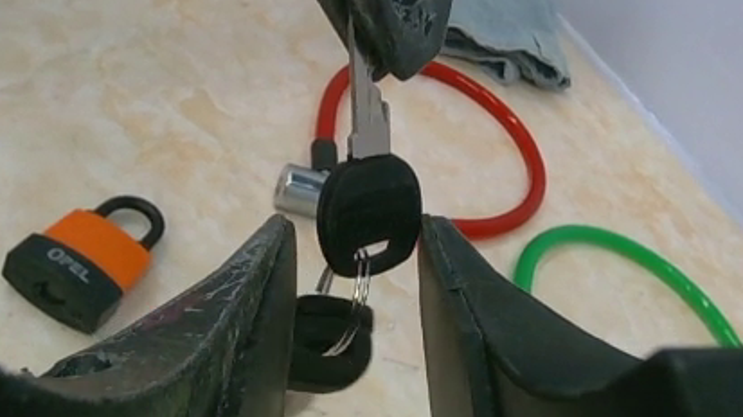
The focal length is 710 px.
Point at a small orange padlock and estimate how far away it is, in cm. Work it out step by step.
Position in the image: (74, 268)
Endpoints: (56, 225), (132, 285)
Apparent size = sqrt((132 - 56)**2 + (285 - 225)**2) = 97 px
Physical size ~ 4.1 cm
Distance from the camera = focal length * physical size / apparent size = 710 * 4.1 / 97 = 30.0 cm
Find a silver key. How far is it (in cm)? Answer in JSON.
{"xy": [369, 137], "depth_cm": 13.2}
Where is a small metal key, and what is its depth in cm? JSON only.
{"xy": [369, 205], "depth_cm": 13.1}
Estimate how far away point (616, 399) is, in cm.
4.2
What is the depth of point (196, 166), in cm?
38.5
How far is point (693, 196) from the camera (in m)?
0.631
